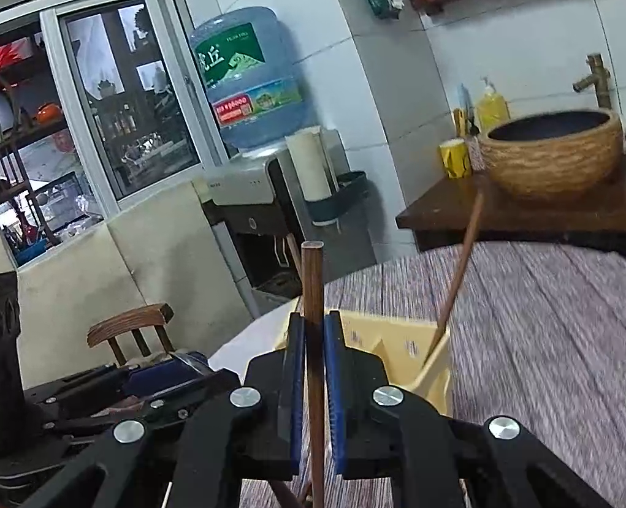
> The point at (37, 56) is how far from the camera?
0.825 m
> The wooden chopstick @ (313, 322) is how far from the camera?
0.122 m
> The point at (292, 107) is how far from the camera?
0.969 m
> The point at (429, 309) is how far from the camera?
0.550 m
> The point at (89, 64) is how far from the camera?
0.904 m
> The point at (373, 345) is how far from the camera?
0.328 m
